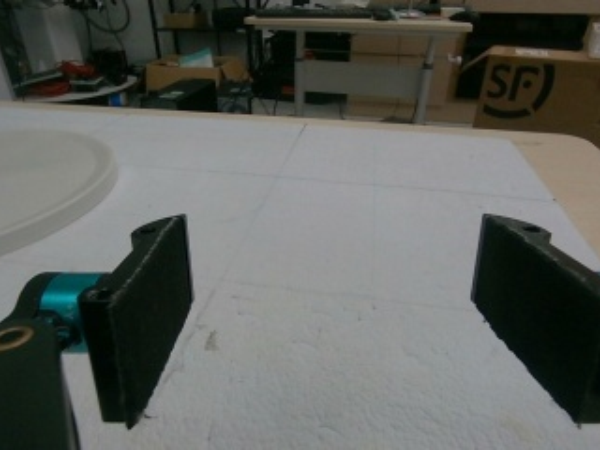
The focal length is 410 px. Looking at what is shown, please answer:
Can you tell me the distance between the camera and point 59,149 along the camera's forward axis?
1.073 feet

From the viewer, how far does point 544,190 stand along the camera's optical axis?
30.1cm

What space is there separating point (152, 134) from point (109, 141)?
0.04 metres

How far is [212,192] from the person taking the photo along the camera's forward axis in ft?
0.95

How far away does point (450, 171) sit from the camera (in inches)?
12.84

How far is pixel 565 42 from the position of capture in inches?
85.03

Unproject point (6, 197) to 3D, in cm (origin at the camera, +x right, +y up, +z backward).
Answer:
(-18.8, 1.7, -25.5)

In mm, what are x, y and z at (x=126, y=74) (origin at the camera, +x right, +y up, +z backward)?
(-1204, 1048, -2787)

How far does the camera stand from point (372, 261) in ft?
0.73

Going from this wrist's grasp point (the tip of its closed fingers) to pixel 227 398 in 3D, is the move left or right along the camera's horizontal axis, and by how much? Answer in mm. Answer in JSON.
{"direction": "left", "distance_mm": 33}

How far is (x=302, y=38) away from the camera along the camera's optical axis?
5.833 ft

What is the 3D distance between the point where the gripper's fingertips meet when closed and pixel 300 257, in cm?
11.2

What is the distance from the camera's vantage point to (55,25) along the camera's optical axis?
8.400 feet

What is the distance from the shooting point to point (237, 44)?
292.6 centimetres

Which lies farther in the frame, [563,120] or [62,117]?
[563,120]

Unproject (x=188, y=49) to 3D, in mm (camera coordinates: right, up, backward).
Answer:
(-845, 1327, -3053)

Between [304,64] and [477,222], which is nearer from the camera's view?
[477,222]

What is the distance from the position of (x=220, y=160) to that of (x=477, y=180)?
204mm

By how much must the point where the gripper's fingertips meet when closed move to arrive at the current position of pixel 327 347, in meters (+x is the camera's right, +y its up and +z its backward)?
(0.005, -0.045, -0.058)

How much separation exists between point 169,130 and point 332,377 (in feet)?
1.08

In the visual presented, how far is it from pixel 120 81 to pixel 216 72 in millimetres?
768

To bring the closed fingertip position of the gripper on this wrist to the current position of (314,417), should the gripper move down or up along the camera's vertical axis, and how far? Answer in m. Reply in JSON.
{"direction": "down", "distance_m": 0.061}

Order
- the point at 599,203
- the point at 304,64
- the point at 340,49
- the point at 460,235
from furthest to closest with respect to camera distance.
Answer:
the point at 340,49 → the point at 304,64 → the point at 599,203 → the point at 460,235

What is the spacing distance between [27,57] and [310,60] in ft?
6.58

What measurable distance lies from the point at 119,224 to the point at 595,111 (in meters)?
1.63

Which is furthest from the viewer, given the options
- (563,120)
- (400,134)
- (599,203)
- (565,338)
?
(563,120)

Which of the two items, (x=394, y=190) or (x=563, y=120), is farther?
(x=563, y=120)
